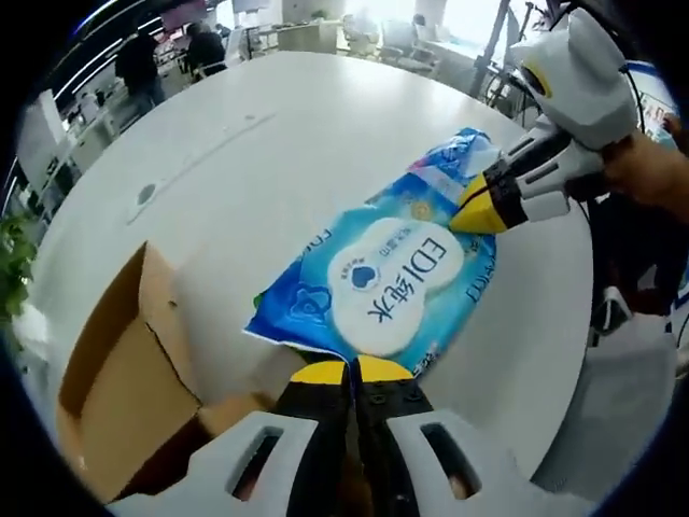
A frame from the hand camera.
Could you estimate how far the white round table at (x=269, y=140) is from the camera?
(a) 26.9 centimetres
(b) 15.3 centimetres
a
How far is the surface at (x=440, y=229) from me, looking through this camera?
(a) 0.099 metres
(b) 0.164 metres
b
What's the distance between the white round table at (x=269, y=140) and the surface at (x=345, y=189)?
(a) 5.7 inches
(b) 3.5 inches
a
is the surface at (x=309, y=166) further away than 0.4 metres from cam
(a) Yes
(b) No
b
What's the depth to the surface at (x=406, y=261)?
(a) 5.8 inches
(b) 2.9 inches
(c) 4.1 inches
a
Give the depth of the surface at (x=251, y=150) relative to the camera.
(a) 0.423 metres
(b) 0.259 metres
b
